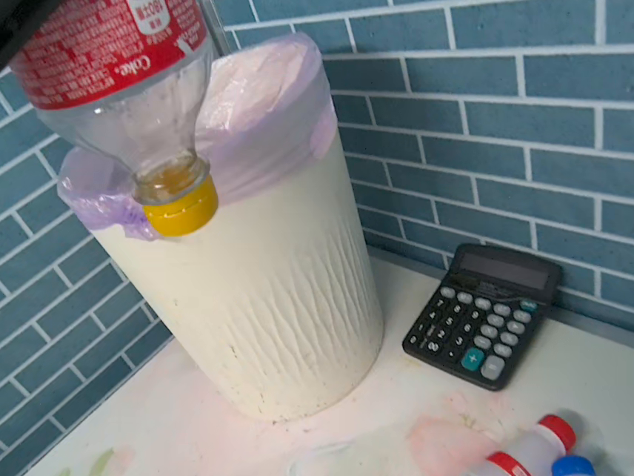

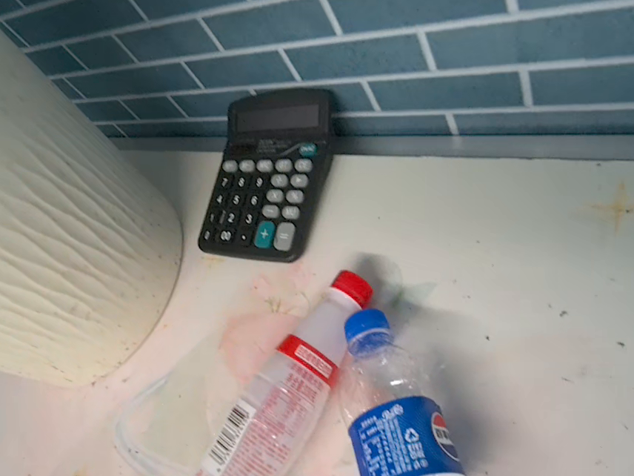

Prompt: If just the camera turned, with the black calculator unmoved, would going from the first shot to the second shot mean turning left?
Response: No

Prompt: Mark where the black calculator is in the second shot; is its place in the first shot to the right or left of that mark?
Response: Right

